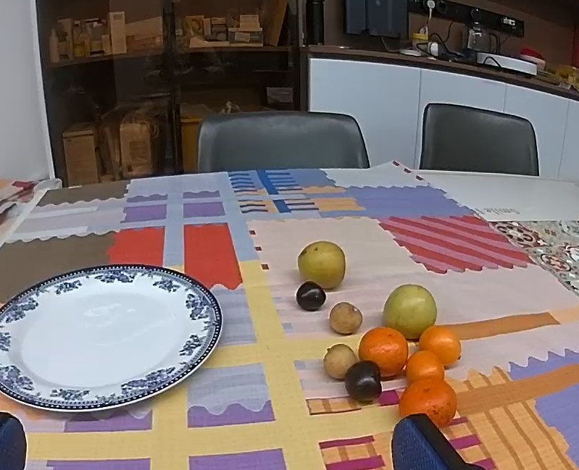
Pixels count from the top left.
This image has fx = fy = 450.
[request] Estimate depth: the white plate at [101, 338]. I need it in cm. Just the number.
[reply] 35.3
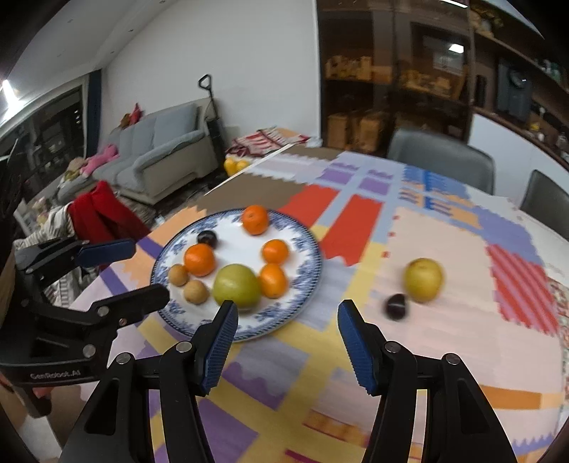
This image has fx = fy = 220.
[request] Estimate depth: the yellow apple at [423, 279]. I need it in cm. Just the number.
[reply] 19.1
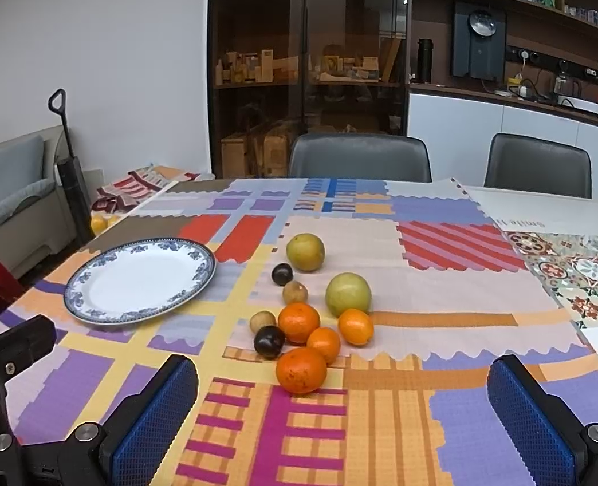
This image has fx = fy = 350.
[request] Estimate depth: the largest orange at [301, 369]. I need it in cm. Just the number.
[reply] 26.1
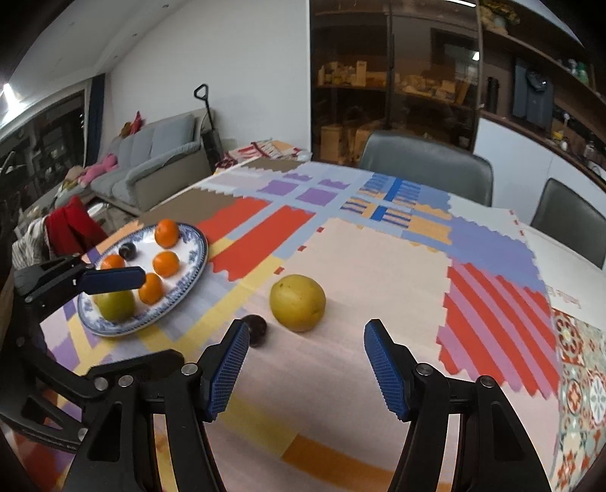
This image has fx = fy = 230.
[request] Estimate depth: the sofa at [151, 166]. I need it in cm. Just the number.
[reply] 139.2
